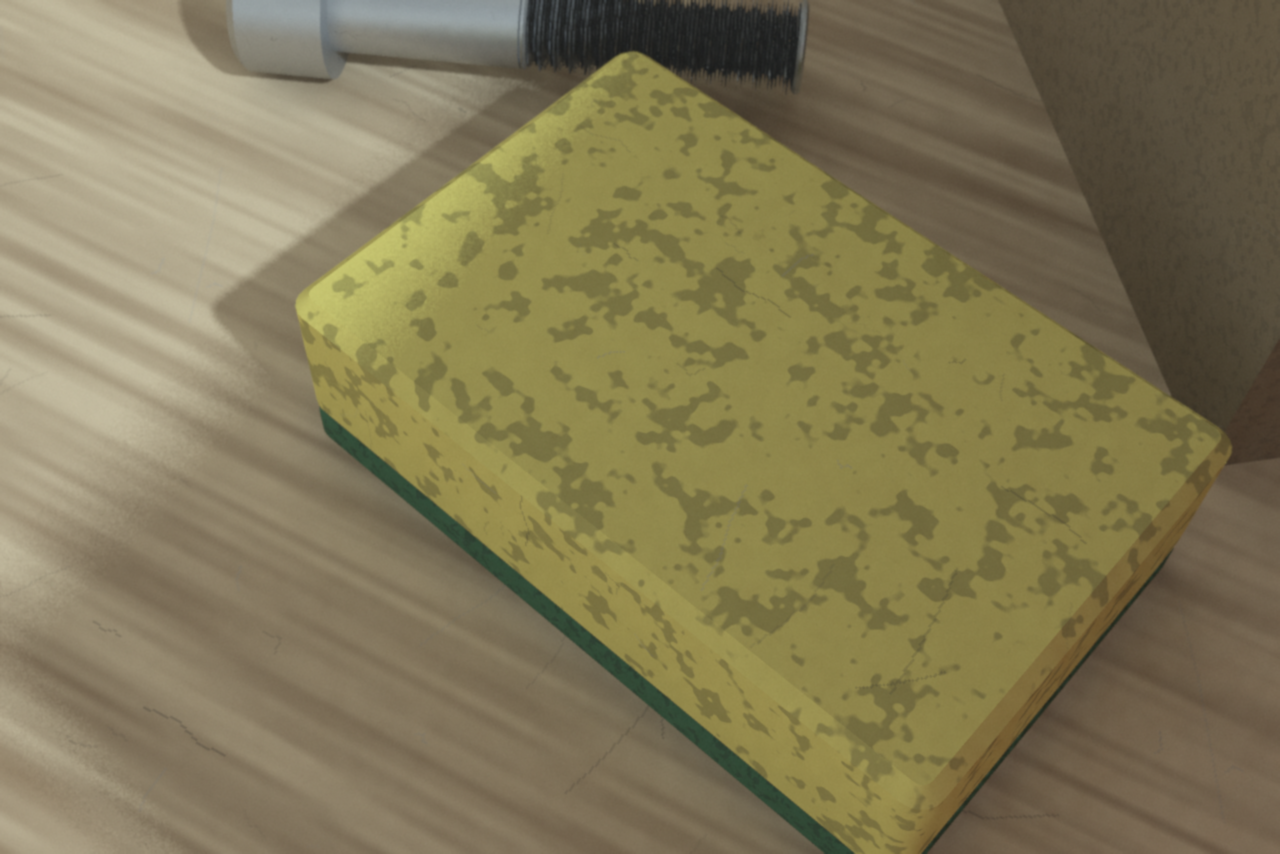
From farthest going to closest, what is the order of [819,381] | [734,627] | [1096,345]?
[1096,345]
[819,381]
[734,627]

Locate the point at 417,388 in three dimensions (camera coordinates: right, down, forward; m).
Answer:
(-0.028, -0.005, 0.205)

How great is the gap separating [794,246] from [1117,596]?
0.063 meters

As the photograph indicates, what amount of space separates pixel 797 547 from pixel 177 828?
8.5 centimetres

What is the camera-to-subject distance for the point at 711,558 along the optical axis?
19.2cm

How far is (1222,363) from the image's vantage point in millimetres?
229

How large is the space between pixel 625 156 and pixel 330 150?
0.065m

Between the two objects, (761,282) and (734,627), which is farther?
(761,282)

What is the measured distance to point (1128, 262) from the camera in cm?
25.5

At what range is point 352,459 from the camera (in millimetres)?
235

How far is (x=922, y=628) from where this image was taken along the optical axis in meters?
0.188

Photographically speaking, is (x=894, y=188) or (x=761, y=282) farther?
(x=894, y=188)

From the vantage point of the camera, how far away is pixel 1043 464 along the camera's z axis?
201 millimetres

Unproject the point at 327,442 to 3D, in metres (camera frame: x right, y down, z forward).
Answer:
(-0.046, 0.002, 0.237)

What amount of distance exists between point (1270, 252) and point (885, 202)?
7.0cm

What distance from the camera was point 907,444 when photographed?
202 millimetres

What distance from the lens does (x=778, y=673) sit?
184mm
